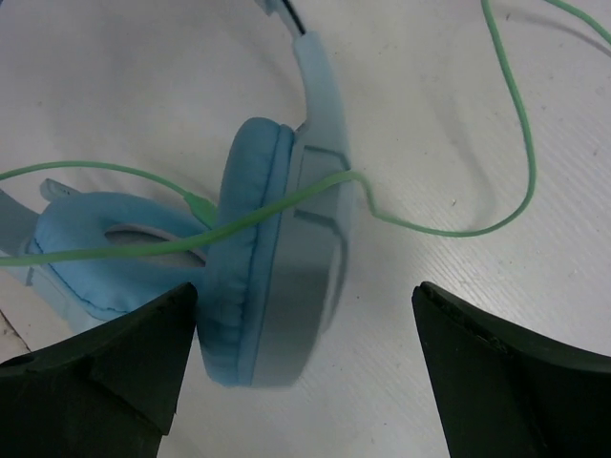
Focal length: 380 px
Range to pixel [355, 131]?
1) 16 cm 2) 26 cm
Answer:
2
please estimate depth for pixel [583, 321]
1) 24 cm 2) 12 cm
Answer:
1
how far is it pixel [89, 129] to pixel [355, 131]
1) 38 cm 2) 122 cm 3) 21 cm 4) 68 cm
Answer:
3
